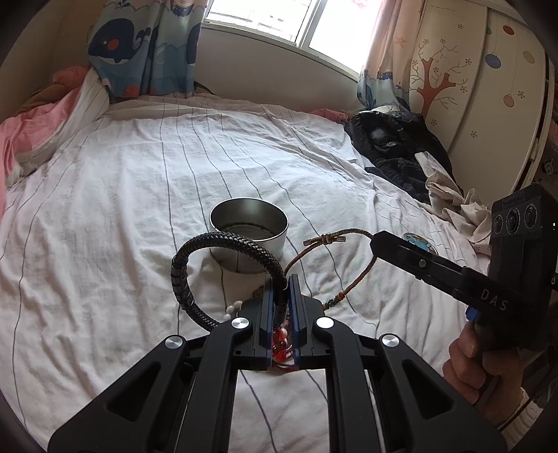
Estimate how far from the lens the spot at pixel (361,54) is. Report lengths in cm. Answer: Roughly 112.6 cm.
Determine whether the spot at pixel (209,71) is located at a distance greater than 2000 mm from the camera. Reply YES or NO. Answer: NO.
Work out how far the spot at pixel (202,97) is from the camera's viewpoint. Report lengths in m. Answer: Roughly 0.825 m.
